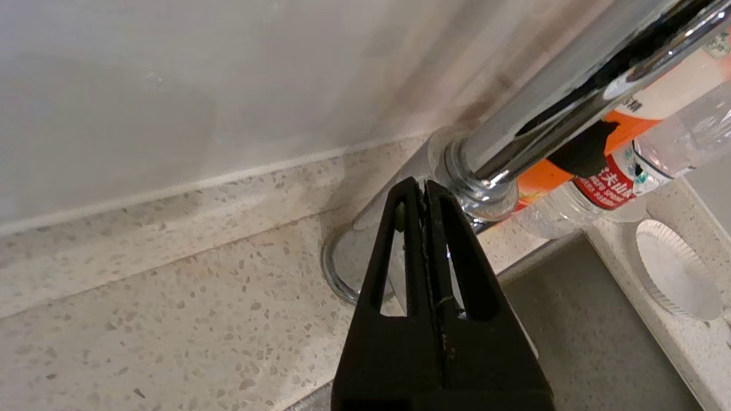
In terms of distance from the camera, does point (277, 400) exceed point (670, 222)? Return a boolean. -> False
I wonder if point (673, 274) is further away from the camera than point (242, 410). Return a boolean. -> True
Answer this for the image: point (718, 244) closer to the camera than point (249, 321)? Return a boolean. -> False
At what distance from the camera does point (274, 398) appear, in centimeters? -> 19.9 cm.
